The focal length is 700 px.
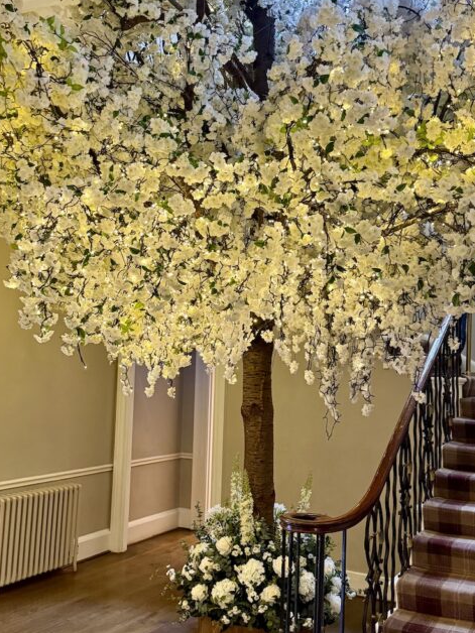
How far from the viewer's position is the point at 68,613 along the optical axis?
486cm

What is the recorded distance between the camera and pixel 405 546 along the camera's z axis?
3.87 meters

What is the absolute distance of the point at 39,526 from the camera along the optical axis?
557cm

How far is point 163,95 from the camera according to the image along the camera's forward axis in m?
2.92

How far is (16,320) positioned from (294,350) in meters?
2.75

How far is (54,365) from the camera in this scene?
588cm

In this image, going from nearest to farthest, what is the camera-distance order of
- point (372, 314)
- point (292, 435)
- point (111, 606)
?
1. point (372, 314)
2. point (111, 606)
3. point (292, 435)

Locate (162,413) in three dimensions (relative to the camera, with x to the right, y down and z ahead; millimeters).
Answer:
(-820, 1072, 7639)

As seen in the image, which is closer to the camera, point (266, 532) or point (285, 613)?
point (285, 613)

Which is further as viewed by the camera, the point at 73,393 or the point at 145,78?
the point at 73,393

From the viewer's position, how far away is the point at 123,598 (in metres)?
5.21

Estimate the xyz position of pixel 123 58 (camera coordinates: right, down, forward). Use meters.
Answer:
(-0.47, -1.06, 2.89)

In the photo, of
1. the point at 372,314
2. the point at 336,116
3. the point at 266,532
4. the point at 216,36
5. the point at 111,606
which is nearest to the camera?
the point at 336,116

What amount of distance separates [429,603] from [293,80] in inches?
105

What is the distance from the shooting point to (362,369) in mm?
3626

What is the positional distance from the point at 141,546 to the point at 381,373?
3007 mm

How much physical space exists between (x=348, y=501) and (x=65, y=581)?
2.41 m

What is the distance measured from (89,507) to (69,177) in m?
4.29

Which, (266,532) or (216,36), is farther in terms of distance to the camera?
(266,532)

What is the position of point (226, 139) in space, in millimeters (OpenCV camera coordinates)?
(-46, -731, 2897)

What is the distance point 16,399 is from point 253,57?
3.75m

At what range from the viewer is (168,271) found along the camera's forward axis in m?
3.11

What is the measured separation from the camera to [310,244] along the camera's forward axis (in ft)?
9.39
